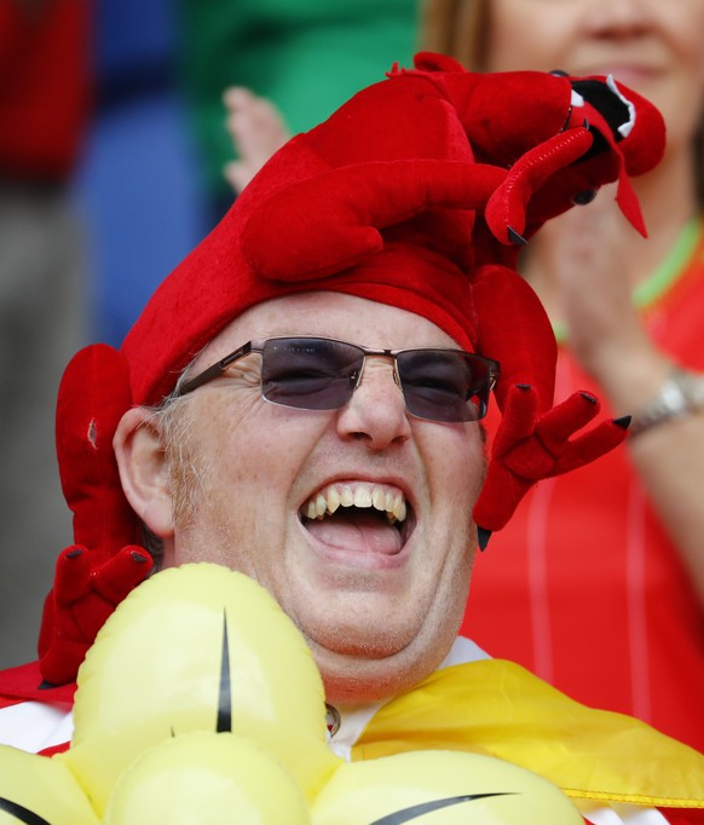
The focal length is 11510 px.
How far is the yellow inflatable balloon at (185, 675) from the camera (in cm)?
580.4
